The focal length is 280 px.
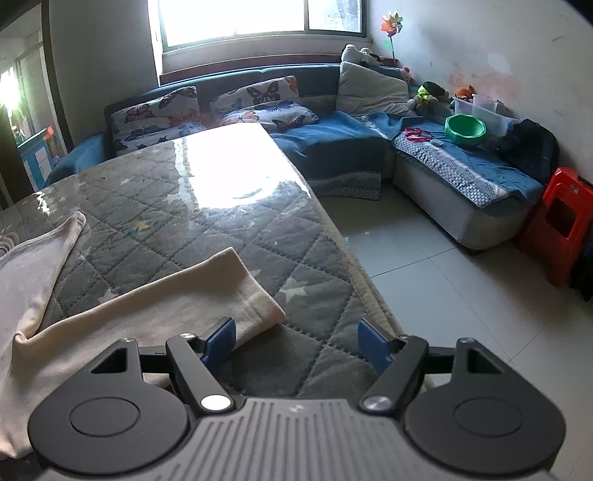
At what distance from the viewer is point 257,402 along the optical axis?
0.187ft

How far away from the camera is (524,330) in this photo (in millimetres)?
829

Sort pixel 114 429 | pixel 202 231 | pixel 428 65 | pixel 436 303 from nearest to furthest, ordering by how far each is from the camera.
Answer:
1. pixel 114 429
2. pixel 202 231
3. pixel 436 303
4. pixel 428 65

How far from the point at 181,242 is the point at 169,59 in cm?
249.0

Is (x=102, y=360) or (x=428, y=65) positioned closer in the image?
(x=102, y=360)

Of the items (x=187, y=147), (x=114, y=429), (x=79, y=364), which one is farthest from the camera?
(x=187, y=147)

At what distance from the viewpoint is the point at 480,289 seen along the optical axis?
3.338 feet

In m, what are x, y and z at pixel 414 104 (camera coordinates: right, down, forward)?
(0.872, -1.117, 1.660)

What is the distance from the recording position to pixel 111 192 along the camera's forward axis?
1.165ft

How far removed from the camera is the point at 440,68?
1.58 m

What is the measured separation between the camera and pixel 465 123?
1.27 metres

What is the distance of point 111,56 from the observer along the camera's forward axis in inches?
46.75

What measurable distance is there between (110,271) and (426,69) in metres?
2.53

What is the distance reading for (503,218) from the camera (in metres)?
1.00

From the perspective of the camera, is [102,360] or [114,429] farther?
[102,360]

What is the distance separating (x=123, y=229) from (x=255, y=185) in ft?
0.55

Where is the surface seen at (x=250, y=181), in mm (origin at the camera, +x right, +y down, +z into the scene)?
(-57, -94, 333)

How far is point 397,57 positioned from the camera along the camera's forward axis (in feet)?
6.39

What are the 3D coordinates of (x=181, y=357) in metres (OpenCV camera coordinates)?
(-0.036, 0.032, 0.078)

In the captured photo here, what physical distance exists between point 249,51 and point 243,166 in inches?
93.34

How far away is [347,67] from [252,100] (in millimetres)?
776

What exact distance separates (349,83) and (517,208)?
56.56 inches
